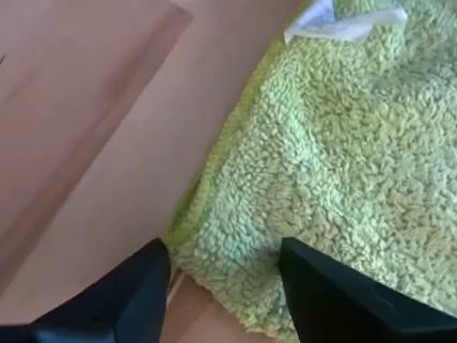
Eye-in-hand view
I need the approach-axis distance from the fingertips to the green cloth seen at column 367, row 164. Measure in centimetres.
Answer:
about 2.2 cm
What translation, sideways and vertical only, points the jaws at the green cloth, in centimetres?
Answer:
5.2 cm right / 2.3 cm up
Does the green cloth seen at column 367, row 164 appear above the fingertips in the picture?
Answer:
yes
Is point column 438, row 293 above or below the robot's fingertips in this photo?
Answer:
below
